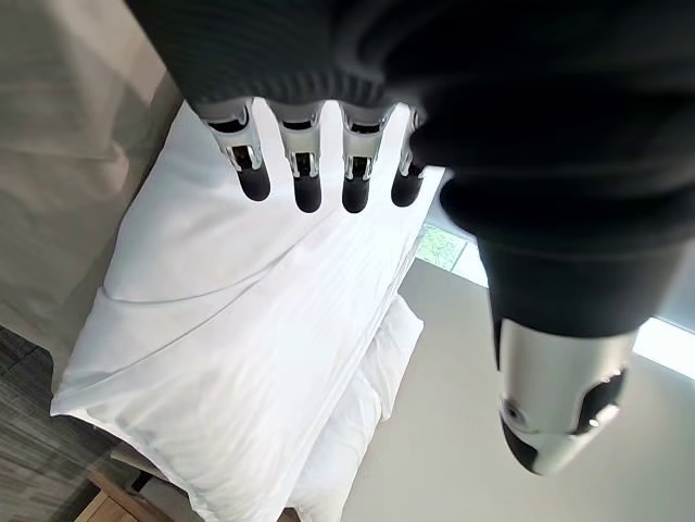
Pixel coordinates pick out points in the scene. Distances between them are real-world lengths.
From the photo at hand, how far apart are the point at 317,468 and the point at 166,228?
1.202 meters

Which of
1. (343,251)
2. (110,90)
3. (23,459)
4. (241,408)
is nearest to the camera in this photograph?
(110,90)

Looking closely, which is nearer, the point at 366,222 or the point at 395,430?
the point at 366,222

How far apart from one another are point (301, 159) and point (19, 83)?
5.74 inches

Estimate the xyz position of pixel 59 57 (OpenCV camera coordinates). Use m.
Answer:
(-0.132, -0.099, 0.150)

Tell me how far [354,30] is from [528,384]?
81mm

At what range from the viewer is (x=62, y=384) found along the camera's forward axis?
264mm

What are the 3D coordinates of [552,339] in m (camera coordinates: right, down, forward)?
(0.041, 0.012, 0.070)

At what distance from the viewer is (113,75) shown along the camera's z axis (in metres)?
0.157

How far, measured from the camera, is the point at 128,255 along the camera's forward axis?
8.10 inches

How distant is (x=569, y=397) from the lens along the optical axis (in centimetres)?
7.7

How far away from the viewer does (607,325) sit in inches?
2.49

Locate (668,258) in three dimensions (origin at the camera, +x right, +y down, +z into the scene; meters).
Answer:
(0.052, -0.003, 0.055)

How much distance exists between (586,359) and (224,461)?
1.844ft

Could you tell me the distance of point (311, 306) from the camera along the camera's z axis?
1.536 feet

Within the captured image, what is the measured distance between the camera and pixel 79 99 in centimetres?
16.2

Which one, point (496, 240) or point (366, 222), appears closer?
point (496, 240)

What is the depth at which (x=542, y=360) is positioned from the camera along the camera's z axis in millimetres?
75

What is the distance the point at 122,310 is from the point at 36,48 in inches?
5.84

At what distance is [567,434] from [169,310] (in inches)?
9.46

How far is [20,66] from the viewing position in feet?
0.510

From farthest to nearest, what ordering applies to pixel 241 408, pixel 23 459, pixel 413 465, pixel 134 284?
1. pixel 413 465
2. pixel 23 459
3. pixel 241 408
4. pixel 134 284

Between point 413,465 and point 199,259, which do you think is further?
point 413,465
